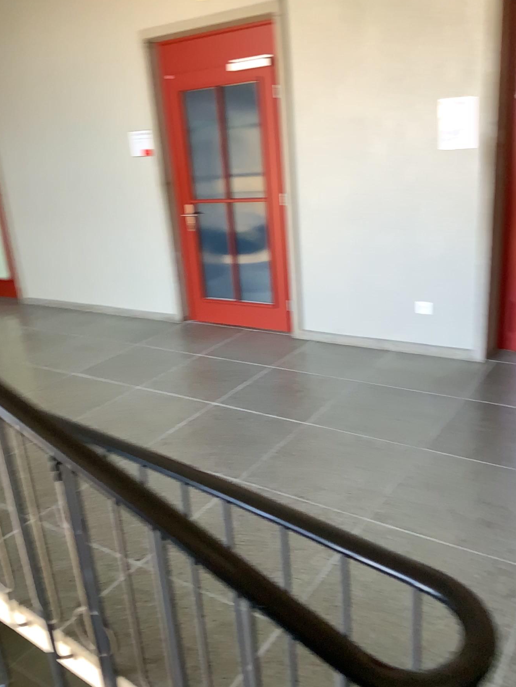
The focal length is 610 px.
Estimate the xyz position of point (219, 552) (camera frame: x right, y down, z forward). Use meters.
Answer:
(-0.05, 0.28, 0.82)

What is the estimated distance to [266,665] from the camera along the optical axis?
1930 millimetres

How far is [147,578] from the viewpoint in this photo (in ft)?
7.62

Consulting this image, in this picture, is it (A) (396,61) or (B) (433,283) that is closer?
(A) (396,61)

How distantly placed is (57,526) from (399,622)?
1.42 meters

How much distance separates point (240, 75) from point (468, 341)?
2618 millimetres

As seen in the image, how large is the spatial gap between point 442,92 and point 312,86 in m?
0.93

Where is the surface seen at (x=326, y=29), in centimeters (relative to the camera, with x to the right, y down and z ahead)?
(47, -213, 415)

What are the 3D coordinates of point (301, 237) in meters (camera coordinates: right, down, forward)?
(0.33, -0.82, 4.76)

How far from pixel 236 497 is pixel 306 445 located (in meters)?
1.27

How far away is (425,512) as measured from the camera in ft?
8.68

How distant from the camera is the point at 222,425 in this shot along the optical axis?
360 cm

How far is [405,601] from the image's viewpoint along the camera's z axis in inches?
84.1

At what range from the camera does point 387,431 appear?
3.37 metres

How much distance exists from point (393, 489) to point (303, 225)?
248cm

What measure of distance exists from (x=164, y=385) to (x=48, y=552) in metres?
1.91

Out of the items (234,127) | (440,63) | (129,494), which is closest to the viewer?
(129,494)

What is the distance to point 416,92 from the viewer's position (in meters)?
3.95

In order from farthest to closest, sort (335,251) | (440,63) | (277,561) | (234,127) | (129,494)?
1. (234,127)
2. (335,251)
3. (440,63)
4. (277,561)
5. (129,494)

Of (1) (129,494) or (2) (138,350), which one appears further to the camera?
(2) (138,350)

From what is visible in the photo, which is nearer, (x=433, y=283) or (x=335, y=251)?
(x=433, y=283)

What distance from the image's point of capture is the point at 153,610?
84.1 inches

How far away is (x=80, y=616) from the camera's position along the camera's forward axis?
2050mm
